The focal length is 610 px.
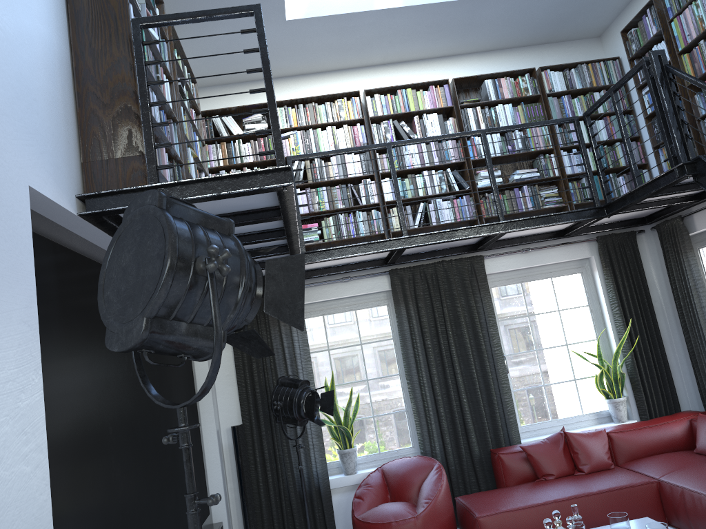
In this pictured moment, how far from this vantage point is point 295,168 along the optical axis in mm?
5794

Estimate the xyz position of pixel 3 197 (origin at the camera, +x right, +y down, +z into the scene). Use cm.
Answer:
(-114, -14, 200)

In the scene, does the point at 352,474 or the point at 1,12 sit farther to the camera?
the point at 352,474

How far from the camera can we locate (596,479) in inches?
190

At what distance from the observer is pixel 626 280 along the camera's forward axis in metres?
5.98

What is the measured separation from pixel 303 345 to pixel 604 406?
9.82ft

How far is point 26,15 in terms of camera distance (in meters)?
2.43

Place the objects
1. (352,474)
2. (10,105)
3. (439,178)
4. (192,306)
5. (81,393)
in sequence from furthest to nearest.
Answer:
(439,178) > (352,474) > (81,393) > (10,105) > (192,306)

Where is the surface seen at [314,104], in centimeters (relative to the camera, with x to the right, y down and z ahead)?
(-37, -132, 594)

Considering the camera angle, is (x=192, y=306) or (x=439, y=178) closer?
(x=192, y=306)

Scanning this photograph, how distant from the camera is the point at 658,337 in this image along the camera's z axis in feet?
19.2

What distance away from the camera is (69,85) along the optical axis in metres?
2.82

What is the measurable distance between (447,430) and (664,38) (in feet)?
12.6

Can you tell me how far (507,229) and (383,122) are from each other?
167 cm

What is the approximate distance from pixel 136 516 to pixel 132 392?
65cm

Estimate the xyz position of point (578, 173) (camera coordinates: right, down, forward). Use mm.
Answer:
(2193, -645, 5951)

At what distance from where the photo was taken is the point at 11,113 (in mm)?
2152

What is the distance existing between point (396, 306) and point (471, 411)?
3.87 ft

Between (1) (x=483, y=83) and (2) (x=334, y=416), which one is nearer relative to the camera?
(2) (x=334, y=416)

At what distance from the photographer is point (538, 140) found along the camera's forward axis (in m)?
6.01

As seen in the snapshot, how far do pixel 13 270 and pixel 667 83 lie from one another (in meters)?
4.15

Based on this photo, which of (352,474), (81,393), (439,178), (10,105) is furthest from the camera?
(439,178)

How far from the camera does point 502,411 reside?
5.65 m
